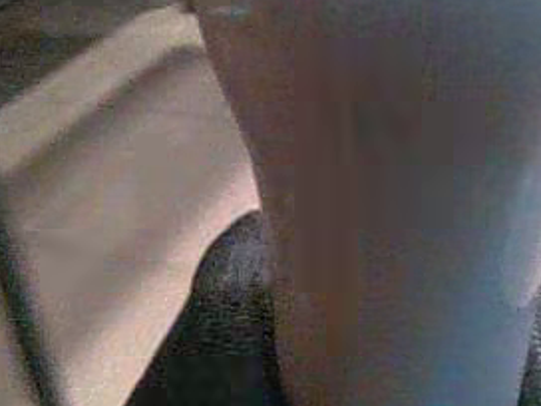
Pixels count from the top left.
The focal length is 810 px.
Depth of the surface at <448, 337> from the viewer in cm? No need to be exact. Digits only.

6

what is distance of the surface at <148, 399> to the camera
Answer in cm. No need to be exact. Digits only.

7

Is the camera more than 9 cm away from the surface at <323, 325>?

no

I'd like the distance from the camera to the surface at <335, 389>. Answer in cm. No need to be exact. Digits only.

6

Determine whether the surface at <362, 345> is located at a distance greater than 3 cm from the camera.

yes

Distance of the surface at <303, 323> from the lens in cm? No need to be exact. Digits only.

6

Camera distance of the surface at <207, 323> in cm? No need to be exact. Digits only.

7

